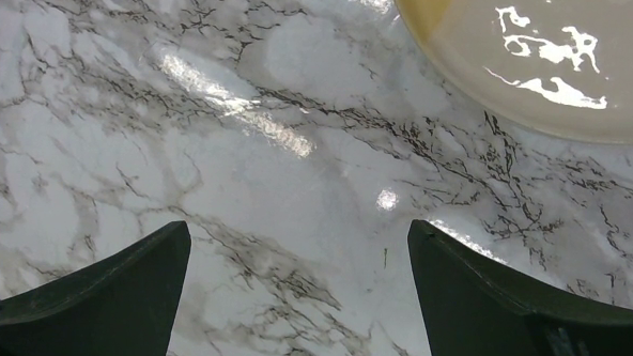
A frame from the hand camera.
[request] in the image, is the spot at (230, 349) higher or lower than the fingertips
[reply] lower
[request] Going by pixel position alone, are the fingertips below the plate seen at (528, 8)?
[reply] yes
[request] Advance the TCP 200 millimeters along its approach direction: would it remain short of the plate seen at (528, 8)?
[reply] no
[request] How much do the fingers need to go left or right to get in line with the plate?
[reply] 108 millimeters right
